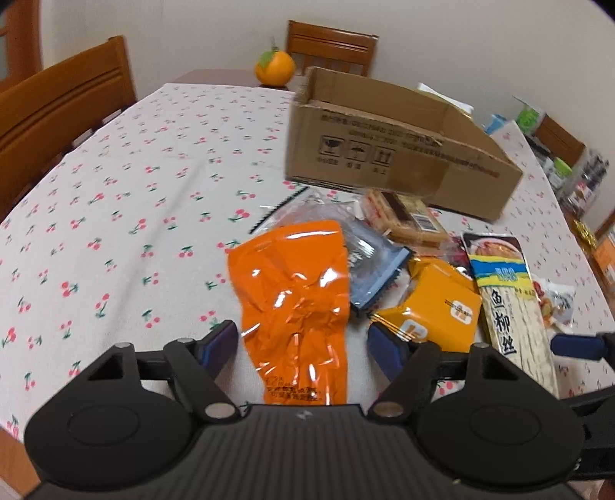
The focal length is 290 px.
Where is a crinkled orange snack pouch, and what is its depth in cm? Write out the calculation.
Location: (289, 275)
Edge pixels: (242, 322), (348, 310)
Span in pixels = sqrt((348 - 242)**2 + (322 - 310)**2) = 107 px
Physical span ~ 5.7 cm
Distance = focal length * physical span / span in pixels = 290 * 5.7 / 107 = 15.4 cm
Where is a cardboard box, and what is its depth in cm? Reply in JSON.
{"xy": [357, 130], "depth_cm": 22.5}
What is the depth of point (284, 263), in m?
0.155
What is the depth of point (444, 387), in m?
0.148
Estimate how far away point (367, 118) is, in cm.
21.5
